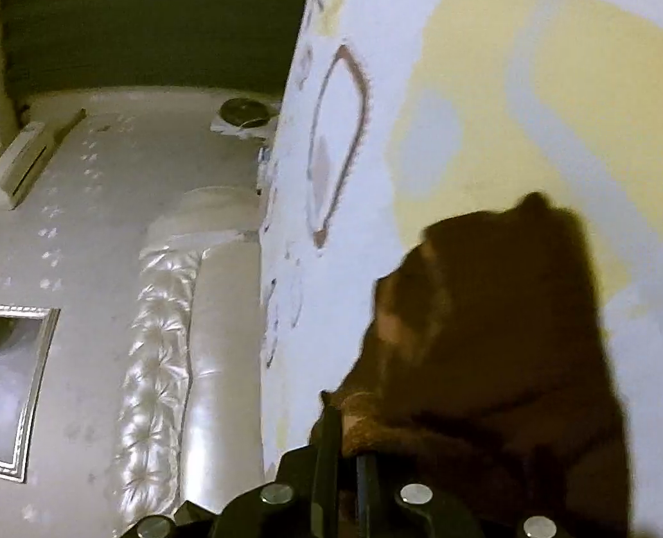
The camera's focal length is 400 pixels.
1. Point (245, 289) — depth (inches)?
57.4 inches from the camera.
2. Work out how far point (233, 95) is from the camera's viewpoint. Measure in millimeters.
Somewhere near 2615 millimeters.
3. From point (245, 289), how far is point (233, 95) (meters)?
They're about 1.812 meters apart.
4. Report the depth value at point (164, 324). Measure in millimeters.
Roughly 1404 millimeters from the viewpoint.
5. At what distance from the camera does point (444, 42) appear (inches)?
7.8 inches from the camera.
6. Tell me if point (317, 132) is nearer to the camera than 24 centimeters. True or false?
false
